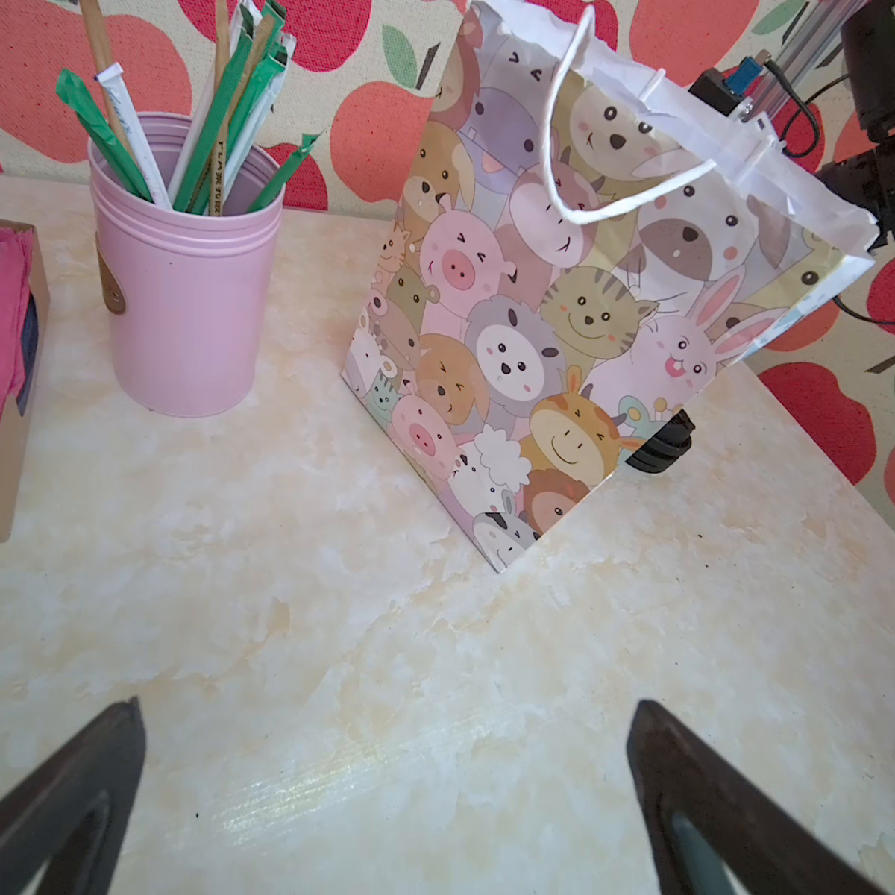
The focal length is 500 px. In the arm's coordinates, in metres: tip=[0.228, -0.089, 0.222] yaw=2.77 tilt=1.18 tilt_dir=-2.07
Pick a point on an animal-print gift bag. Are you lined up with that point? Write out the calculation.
Animal-print gift bag: at (611, 244)
Spot straight below the gripper: (256, 826)
Offset right in the image ≈ 0.119 m
Offset up in the image ≈ 0.206 m
Image right, in the arm's axes = (cos(yaw), sin(yaw)) = (cos(2.77), sin(2.77)) = (-0.932, 0.363)
Image up, in the arm's axes = (-sin(yaw), cos(yaw)) = (-0.363, -0.932)
Move = offset right * image right + offset up * image up = 0.119 * (-0.932, 0.363) + 0.206 * (-0.363, -0.932) = (-0.186, -0.149) m
Goal = tip + move = (0.228, -0.089) + (-0.186, -0.149) = (0.042, -0.238) m
Distance to move = sqrt((-0.186)^2 + (-0.149)^2) = 0.238 m
Lined up (within 0.02 m)? 0.238 >= 0.02, so no
